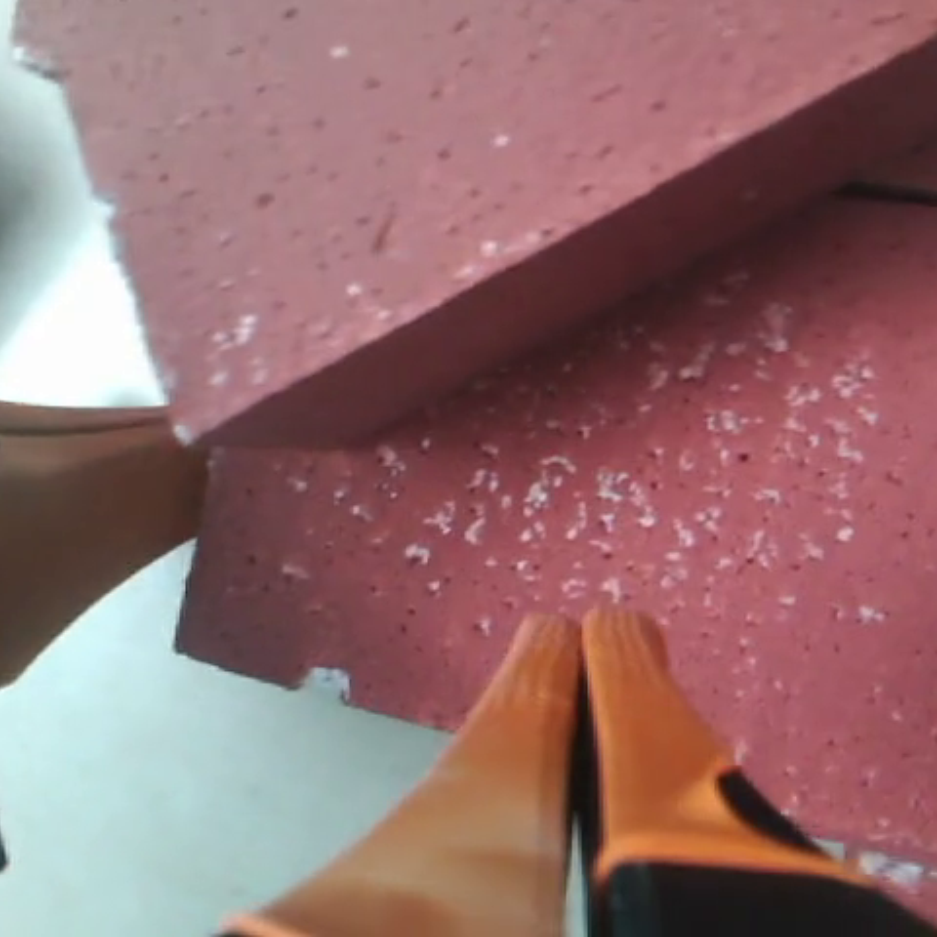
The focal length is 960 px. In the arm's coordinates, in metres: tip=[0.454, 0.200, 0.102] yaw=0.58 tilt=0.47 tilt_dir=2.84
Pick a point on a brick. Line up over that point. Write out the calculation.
Brick: at (373, 196)
Going straight down, the gripper lands at: (694, 590)
Offset right in the picture ~ -0.044 m
Offset up in the picture ~ 0.068 m
Picture right, in the arm's axes = (cos(yaw), sin(yaw)) = (cos(0.58), sin(0.58)) = (0.836, 0.548)
Picture up, in the arm's axes = (-sin(yaw), cos(yaw)) = (-0.548, 0.836)
Move = offset right * picture right + offset up * picture up = -0.044 * (0.836, 0.548) + 0.068 * (-0.548, 0.836) = (-0.074, 0.033) m
Goal = tip + move = (0.454, 0.200) + (-0.074, 0.033) = (0.380, 0.233) m
Distance to move = sqrt((-0.074)**2 + 0.033**2) = 0.081 m
Already lined up (within 0.02 m)? 0.081 >= 0.02, so no
